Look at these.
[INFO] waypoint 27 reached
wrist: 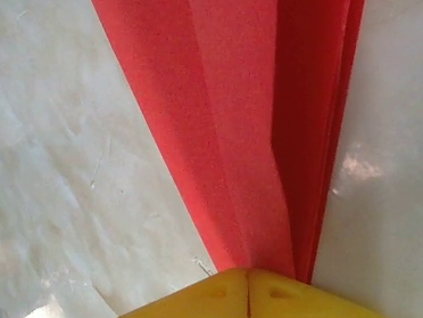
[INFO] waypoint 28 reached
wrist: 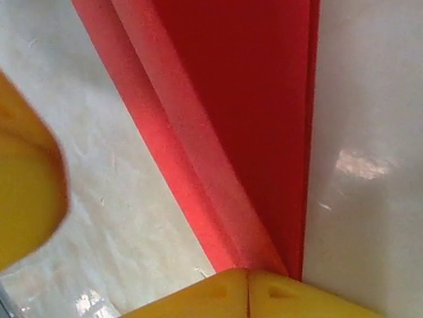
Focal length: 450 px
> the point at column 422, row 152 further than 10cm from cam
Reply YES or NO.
NO.
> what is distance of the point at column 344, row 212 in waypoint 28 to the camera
7.4cm.
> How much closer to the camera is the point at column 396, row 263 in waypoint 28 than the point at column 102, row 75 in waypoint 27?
5.4cm.
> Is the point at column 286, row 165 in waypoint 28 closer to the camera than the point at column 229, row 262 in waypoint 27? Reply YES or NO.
YES.
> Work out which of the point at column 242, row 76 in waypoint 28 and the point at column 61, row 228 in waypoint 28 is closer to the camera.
The point at column 242, row 76 in waypoint 28.
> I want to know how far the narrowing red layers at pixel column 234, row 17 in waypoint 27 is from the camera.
8.0cm.
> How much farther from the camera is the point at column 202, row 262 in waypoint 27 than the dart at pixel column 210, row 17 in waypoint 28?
2.6cm.
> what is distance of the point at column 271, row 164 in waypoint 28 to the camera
8.2cm.
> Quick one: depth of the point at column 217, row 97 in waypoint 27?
8.9cm.
